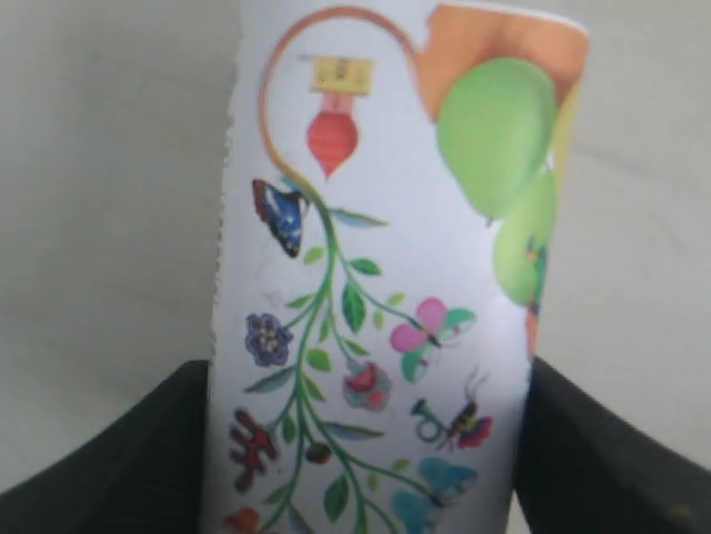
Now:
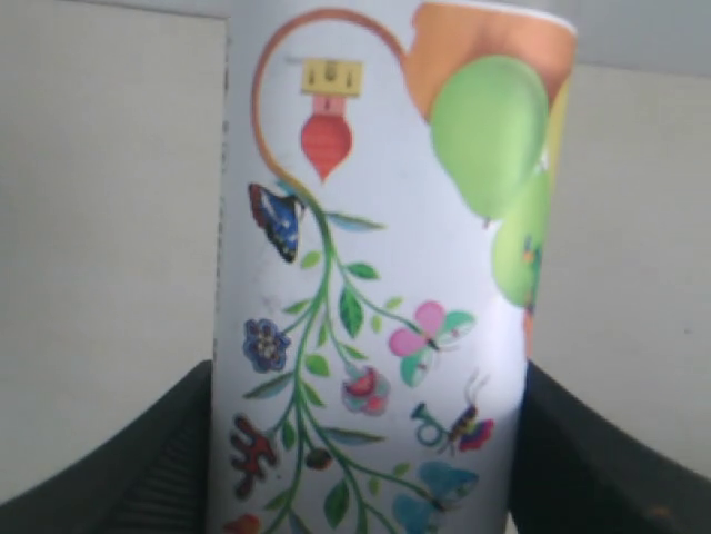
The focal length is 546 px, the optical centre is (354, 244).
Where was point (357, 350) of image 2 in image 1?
moved
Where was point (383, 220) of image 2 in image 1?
moved
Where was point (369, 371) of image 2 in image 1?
moved
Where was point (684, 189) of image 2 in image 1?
out of view
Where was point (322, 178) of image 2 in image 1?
moved
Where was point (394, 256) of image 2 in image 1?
moved
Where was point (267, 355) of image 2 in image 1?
moved
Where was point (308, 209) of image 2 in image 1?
moved
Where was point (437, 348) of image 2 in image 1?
moved
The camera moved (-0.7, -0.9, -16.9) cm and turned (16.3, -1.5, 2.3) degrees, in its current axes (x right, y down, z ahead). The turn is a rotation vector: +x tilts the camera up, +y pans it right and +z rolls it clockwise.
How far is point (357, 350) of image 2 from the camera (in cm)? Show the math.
In image 1: it moved, so can't triangulate
Estimated depth ~ 8.2 cm
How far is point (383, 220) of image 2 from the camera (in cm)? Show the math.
In image 1: it moved, so can't triangulate
Estimated depth ~ 7.9 cm
